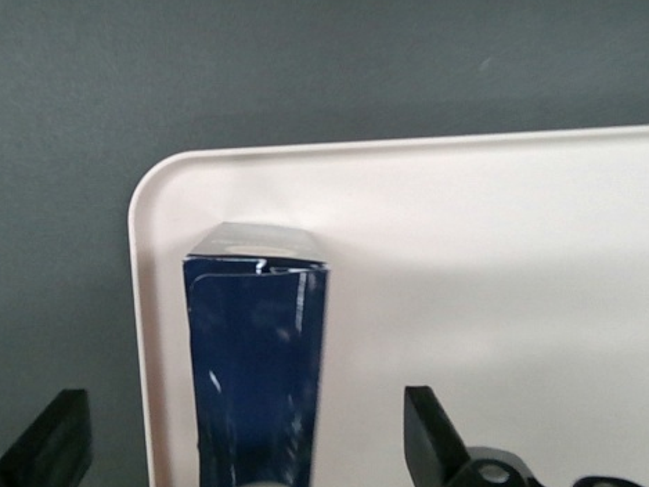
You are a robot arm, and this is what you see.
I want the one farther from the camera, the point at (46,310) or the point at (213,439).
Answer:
The point at (46,310)
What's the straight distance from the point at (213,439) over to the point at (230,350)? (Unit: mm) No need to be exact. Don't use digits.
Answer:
Thirty millimetres
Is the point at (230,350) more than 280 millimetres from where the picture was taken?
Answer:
No
